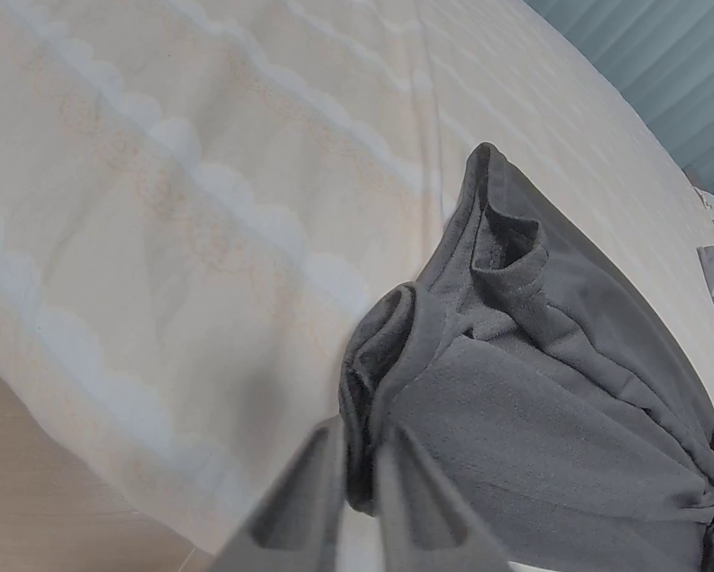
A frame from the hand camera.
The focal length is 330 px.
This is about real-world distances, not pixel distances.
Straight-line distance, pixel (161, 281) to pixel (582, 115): 55.4 centimeters.
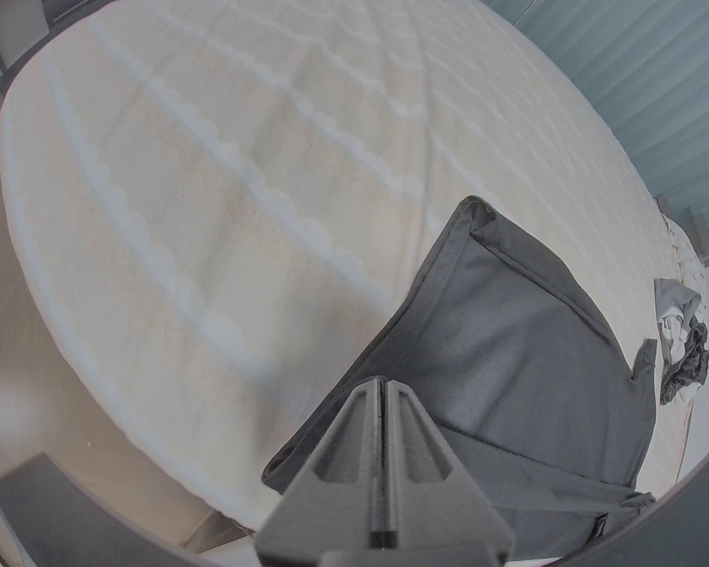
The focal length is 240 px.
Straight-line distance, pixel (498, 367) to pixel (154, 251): 23.5 centimeters.
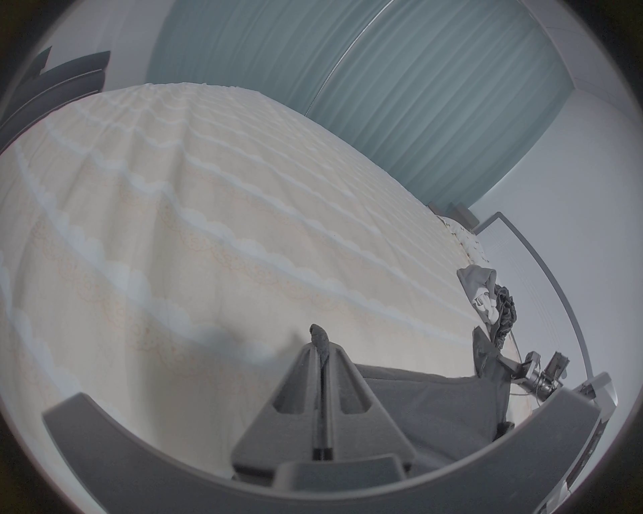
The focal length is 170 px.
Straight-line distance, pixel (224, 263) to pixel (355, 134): 137.2 centimeters.
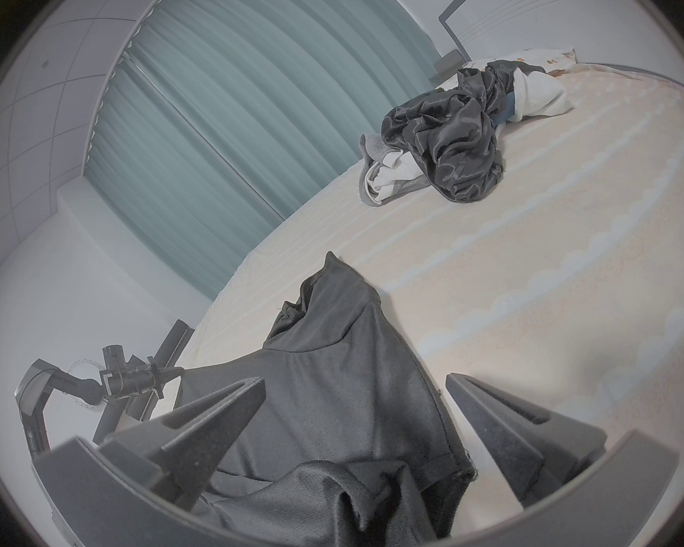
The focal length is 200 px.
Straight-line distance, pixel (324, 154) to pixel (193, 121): 111.9 centimeters.
